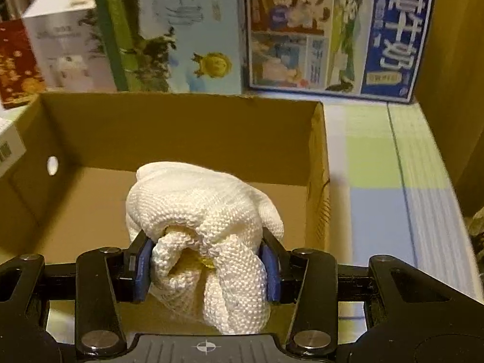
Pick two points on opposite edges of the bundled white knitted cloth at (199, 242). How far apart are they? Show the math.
Real size: about 5.7 cm
Opposite edges: (186, 319), (213, 170)
Size in pixels = sqrt((213 - 186)^2 + (319 - 170)^2) = 151 px
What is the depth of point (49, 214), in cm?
43.6
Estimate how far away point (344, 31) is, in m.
0.49
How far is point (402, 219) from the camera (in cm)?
38.6
